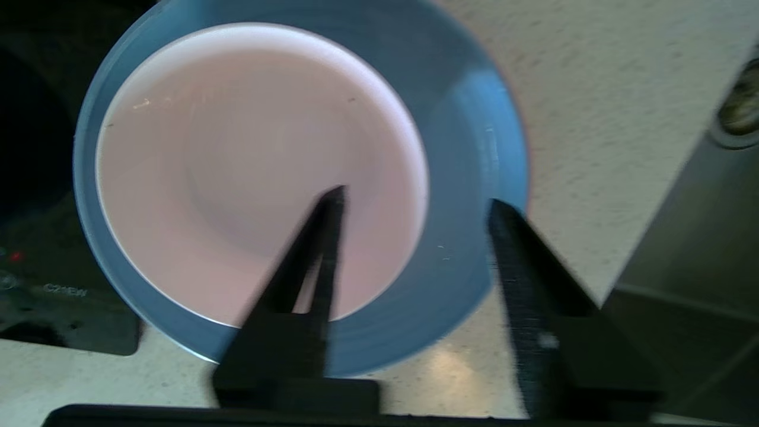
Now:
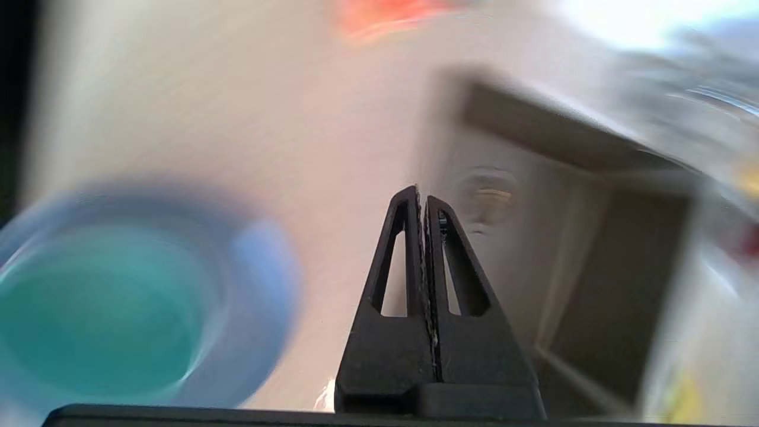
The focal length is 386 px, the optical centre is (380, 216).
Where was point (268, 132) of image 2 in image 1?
out of view
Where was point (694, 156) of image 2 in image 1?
out of view
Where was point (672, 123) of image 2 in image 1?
out of view
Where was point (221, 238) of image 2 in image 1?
[411, 71]
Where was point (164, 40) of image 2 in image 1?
out of view
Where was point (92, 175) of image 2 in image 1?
out of view
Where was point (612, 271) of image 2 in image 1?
out of view
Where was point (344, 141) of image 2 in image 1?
out of view
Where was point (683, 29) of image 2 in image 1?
out of view
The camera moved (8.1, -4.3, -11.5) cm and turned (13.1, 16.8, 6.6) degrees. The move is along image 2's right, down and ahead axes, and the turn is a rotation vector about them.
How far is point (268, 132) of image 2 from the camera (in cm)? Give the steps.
In image 1: out of view, so can't triangulate
Estimated depth ≈ 31.7 cm
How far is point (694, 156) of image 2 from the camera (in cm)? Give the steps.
In image 1: out of view, so can't triangulate
Estimated depth ≈ 56.3 cm
